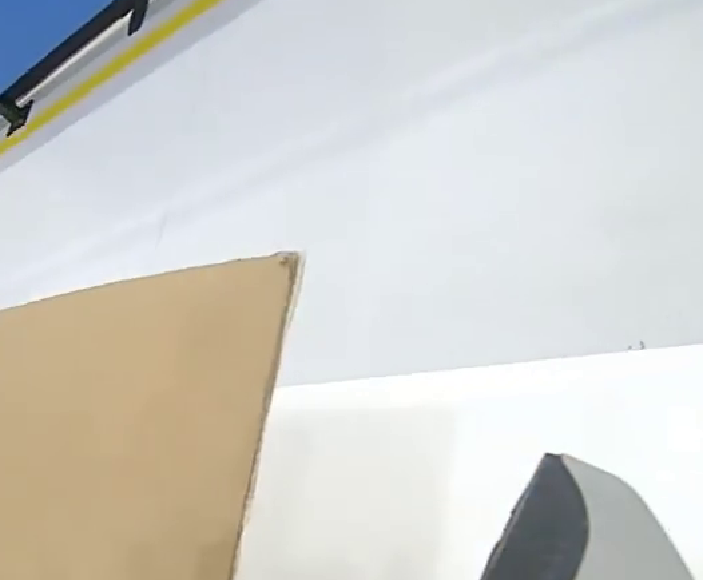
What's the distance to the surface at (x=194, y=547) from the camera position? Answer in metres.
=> About 0.151 metres.
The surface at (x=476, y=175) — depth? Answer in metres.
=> I'd estimate 1.250 metres.
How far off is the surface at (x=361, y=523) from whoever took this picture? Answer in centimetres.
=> About 31.6 centimetres.
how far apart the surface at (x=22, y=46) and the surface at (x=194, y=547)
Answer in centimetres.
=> It's about 264.8 centimetres.
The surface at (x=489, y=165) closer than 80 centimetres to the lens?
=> no
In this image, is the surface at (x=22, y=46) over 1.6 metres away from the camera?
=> yes
